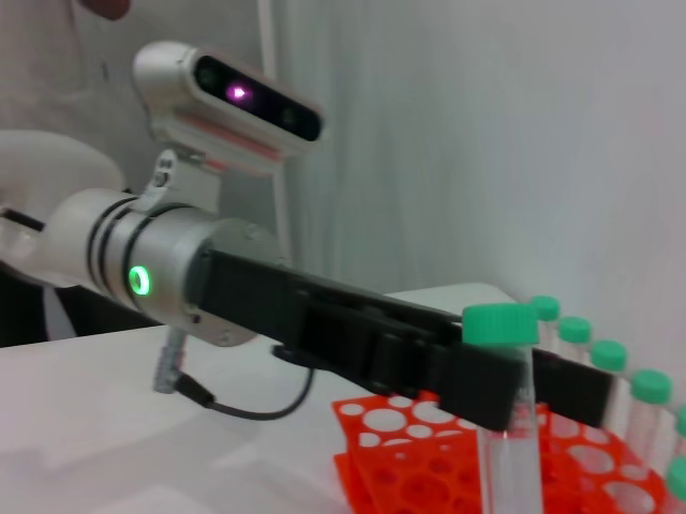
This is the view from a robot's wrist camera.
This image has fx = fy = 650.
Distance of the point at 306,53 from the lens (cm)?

132.1 cm

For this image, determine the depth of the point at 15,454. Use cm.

50.4 cm

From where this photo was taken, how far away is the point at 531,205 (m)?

0.702 m

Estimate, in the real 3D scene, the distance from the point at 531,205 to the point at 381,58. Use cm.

42.2 cm

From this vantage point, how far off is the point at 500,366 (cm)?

18.4 cm

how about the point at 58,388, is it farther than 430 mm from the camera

yes

